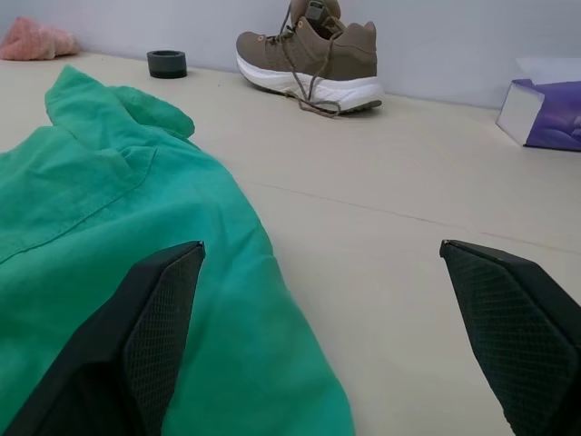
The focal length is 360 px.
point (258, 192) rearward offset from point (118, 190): 9.6 centimeters
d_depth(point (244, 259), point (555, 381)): 9.4 centimeters
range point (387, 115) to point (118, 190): 39.1 centimeters
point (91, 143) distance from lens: 21.6 centimeters
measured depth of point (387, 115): 48.4 centimeters
